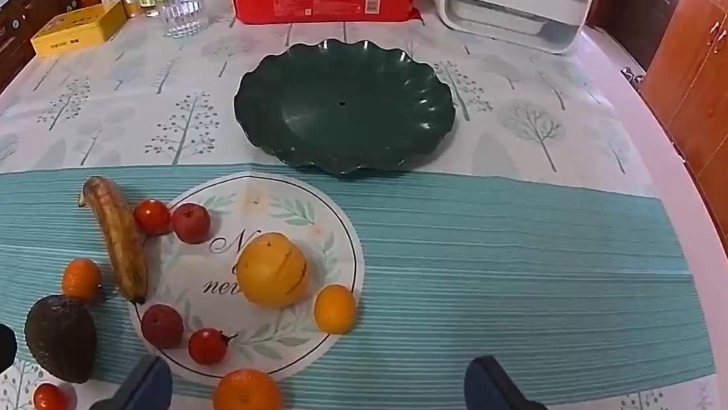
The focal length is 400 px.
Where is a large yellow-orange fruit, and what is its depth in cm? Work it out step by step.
Position in the image: (271, 266)
Opposite edges: (271, 233), (271, 307)
Apparent size = 307 - 233 = 74 px
Real size ≈ 5.4 cm
Distance = focal length × real size / apparent size = 400 × 5.4 / 74 = 29.2 cm
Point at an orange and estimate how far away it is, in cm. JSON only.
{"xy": [245, 398], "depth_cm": 23.8}
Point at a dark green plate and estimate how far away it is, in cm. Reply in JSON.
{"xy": [340, 107], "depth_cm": 42.6}
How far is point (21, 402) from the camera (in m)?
0.26
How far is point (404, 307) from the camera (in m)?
0.31
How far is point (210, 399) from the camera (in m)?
0.27
